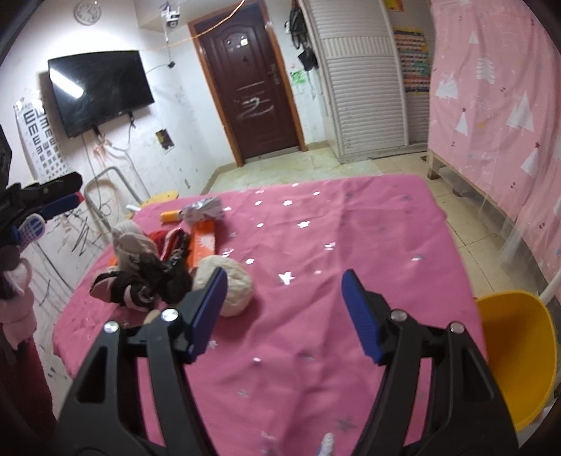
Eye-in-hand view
camera-nearest of point <268, 82> and point <144, 138> - point <144, 138>
camera-nearest of point <454, 143> and point <328, 156> - point <454, 143>
camera-nearest of point <205, 108> and point <272, 243> - point <272, 243>
camera range to point <283, 248> - 0.2 m
